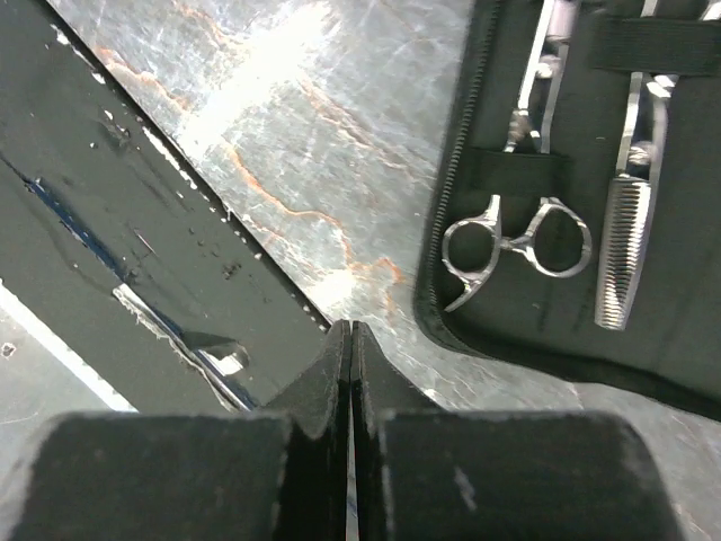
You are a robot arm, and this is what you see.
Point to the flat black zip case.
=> x=631, y=339
